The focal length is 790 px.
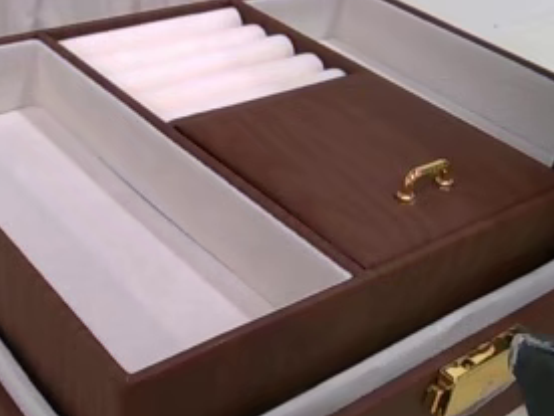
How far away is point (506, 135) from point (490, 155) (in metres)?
0.067

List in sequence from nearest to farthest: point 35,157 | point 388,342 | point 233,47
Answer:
1. point 388,342
2. point 35,157
3. point 233,47

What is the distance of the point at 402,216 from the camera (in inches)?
8.40

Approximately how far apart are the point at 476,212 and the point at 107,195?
0.109 meters

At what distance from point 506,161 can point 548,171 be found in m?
0.012

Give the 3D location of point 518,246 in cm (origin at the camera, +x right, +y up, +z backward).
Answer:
(6.3, -1.1, -21.8)

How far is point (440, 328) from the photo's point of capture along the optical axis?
0.643ft

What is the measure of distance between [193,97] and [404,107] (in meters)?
0.070

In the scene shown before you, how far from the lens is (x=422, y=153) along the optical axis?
0.243 m

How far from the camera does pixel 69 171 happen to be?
25.3 centimetres

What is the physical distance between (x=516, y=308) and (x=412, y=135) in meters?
0.064

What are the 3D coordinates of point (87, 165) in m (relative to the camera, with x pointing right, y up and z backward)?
(-0.062, 0.014, -0.258)

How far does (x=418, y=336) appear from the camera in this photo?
193 mm

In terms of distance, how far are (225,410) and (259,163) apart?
87 mm

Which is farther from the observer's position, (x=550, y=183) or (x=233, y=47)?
(x=233, y=47)

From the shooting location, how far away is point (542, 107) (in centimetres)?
29.3

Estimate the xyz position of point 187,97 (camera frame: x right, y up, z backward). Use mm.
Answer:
(-30, 37, -269)

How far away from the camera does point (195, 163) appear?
0.735 ft

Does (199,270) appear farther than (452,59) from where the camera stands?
No

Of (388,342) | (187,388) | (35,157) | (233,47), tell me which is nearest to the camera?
(187,388)

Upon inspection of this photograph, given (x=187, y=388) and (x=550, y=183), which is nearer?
(x=187, y=388)

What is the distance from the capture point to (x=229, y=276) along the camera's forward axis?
21.7 cm

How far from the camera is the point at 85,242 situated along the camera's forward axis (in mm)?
218
